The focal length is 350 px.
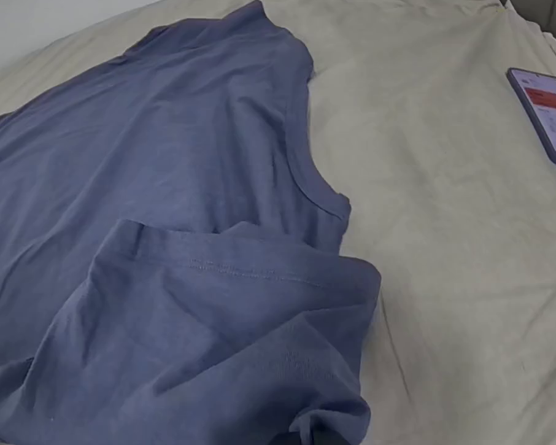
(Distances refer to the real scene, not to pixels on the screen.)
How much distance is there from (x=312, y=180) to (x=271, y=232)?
0.174 feet

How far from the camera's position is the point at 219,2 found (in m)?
0.67

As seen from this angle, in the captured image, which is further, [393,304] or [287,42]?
[287,42]

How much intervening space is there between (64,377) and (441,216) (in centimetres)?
25.2

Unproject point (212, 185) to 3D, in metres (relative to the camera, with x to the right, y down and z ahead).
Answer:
(-0.046, -0.026, 0.242)

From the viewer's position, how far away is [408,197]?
0.727 ft

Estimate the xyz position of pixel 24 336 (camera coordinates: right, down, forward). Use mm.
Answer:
(-180, 70, 195)

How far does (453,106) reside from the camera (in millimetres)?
284

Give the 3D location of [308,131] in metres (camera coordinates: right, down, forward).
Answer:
(0.024, -0.074, 0.279)

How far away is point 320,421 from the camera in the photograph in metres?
0.10

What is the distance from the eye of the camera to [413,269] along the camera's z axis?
0.19 meters

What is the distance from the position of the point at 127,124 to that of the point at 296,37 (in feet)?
0.80

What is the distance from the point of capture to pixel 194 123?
29.7 cm

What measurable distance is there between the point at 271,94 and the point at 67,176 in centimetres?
20.0

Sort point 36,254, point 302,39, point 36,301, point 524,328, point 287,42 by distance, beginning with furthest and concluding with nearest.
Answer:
1. point 302,39
2. point 287,42
3. point 36,254
4. point 36,301
5. point 524,328

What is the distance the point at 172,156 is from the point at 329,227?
143 mm

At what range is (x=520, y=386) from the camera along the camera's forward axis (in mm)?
131

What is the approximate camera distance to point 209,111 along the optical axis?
30.6cm

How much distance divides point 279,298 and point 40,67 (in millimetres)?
816

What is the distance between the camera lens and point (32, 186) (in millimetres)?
293

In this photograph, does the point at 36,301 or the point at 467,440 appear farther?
the point at 36,301

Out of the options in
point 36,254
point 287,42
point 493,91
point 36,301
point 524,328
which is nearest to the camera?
point 524,328

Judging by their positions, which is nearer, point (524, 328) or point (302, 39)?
point (524, 328)
